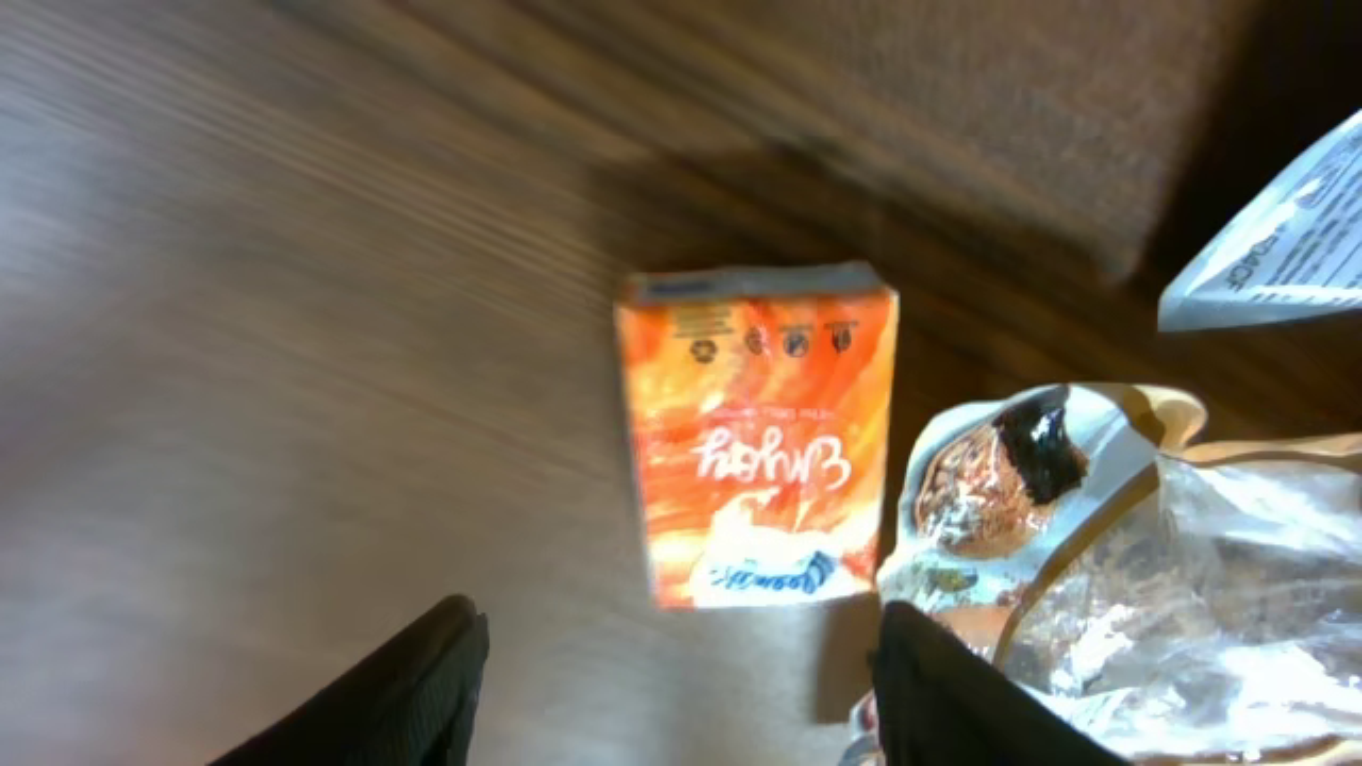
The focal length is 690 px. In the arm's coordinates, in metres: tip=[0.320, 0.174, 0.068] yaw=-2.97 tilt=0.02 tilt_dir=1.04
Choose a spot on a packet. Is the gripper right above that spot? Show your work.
Packet: pixel (754, 343)
Going straight down, the gripper lands at: (678, 454)
Gap right in the picture ≈ 0.014 m
Gap up in the picture ≈ 0.024 m
Picture right, in the arm's axes = (cos(yaw), sin(yaw)) = (cos(-2.97), sin(-2.97)) = (-0.985, -0.171)
Picture up, in the arm's axes = (-sin(yaw), cos(yaw)) = (0.171, -0.985)
Move = gap right × picture right + gap up × picture up = 0.014 × (-0.985, -0.171) + 0.024 × (0.171, -0.985) = (-0.010, -0.026) m
New position = tip + move = (0.320, 0.174) + (-0.010, -0.026) = (0.310, 0.148) m
Length of the move = √((-0.010)² + (-0.026)²) = 0.028 m
Lined up (within 0.02 m)? 0.028 ≥ 0.02, so no
